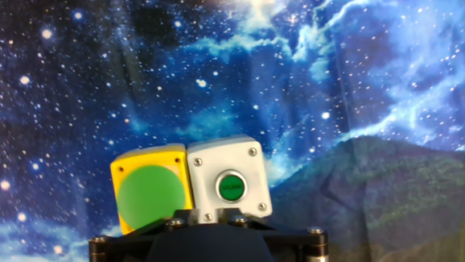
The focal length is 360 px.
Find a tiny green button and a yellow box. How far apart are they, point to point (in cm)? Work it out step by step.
Tiny green button: pixel (232, 188), depth ≈ 33.1 cm
Yellow box: pixel (149, 170), depth ≈ 32.1 cm
Offset across the image ≈ 7.6 cm
Depth offset = 33.1 - 32.1 = 1.0 cm
Total distance = √(offset across the image² + depth offset²) = √(7.6² + 1.0²) = 7.7 cm
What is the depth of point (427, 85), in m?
0.424
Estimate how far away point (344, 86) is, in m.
0.416
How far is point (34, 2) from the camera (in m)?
0.384
